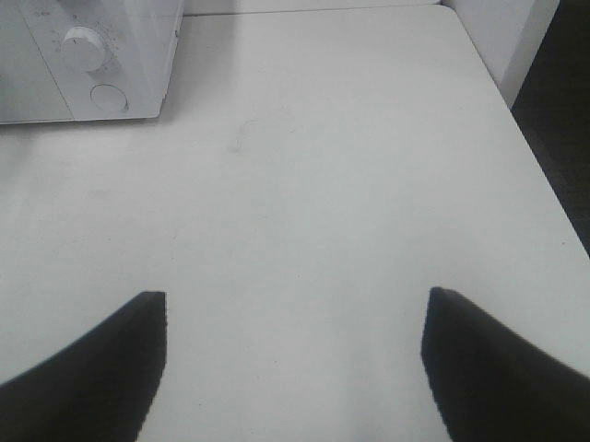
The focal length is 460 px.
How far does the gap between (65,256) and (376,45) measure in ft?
1.507

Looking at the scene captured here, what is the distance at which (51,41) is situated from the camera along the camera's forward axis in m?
0.428

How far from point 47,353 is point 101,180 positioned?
180 millimetres

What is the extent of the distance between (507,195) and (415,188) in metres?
0.086

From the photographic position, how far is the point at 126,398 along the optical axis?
9.4cm

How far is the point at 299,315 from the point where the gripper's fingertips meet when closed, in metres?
0.252

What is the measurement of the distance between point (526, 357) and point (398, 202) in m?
0.363

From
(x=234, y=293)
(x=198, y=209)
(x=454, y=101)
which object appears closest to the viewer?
(x=234, y=293)

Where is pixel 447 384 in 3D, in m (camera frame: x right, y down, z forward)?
(0.035, 0.041, 0.106)

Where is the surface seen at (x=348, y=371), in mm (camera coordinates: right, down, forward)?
(39, 122, 336)

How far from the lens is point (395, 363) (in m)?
0.339

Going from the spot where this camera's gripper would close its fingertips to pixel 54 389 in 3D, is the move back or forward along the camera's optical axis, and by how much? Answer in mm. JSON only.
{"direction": "back", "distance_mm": 48}

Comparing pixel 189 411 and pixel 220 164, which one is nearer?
pixel 189 411

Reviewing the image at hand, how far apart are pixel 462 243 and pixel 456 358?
0.328 metres

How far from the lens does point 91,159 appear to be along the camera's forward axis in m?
0.487

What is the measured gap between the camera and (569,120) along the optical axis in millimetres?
1581

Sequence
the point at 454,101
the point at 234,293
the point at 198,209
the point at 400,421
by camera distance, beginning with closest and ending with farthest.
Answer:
the point at 400,421 < the point at 234,293 < the point at 198,209 < the point at 454,101

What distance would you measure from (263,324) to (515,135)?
344mm

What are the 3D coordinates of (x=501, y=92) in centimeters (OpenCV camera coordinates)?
(25.7, -13.8, 57.9)

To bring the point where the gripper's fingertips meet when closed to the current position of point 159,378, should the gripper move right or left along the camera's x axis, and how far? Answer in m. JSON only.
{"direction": "left", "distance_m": 0.033}

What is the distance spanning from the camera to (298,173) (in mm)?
469

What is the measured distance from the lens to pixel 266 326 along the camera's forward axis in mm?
360

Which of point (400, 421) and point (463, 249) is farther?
point (463, 249)

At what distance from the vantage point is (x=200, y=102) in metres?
0.546

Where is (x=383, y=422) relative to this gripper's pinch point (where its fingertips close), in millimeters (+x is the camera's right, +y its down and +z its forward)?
(60, 116, 192)

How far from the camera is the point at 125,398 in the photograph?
0.093 m
